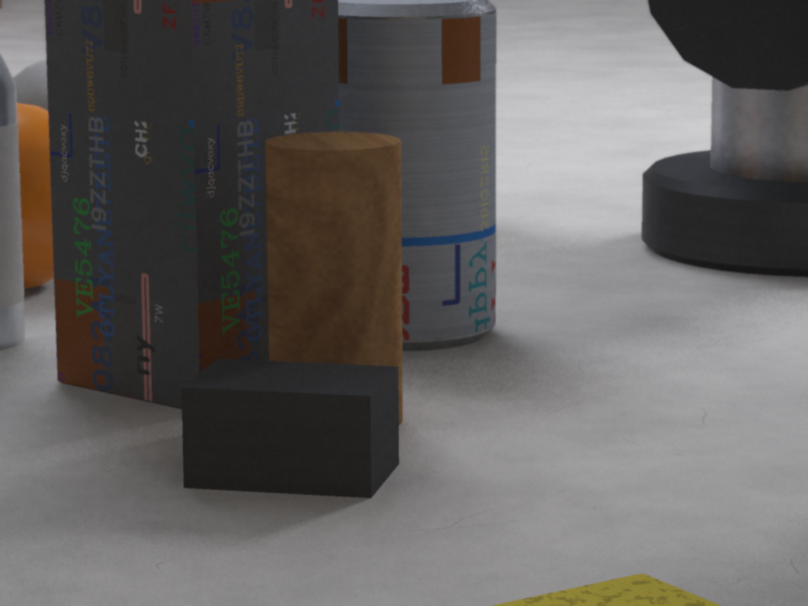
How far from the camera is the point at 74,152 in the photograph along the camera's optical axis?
31.68 inches

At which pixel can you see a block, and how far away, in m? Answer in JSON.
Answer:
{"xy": [290, 427], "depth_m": 0.691}

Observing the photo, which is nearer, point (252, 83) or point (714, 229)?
point (252, 83)

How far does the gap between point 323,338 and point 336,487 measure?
0.072 meters

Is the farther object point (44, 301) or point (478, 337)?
point (44, 301)

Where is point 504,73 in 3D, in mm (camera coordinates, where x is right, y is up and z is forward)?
(71, 162, 1750)

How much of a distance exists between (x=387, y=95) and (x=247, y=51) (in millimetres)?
83

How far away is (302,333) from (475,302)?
0.452ft

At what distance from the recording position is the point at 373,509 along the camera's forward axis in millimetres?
679

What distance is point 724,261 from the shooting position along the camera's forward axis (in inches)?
39.84

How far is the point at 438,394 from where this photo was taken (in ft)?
2.657

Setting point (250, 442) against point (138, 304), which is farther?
point (138, 304)

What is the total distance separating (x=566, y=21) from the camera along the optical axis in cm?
215.4

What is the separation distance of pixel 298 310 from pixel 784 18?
0.326 m

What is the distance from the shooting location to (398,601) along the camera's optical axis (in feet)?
1.973

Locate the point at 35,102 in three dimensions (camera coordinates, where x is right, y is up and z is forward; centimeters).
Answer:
(-17.7, 9.7, 119.2)

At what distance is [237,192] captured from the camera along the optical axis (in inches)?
30.92

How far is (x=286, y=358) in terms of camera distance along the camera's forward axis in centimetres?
75.7
